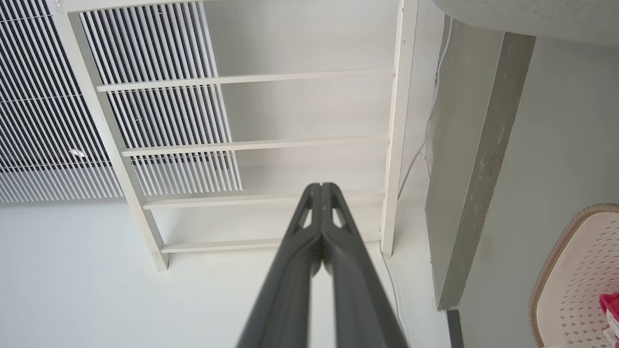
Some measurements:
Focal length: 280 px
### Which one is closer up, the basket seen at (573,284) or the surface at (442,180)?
basket seen at (573,284)

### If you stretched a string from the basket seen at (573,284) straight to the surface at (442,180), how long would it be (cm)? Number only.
52

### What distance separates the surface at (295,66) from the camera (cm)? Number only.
94

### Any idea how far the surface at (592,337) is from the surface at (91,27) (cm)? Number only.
122

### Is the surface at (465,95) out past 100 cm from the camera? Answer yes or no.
no

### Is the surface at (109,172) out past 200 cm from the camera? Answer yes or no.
no

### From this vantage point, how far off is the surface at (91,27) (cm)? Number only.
71

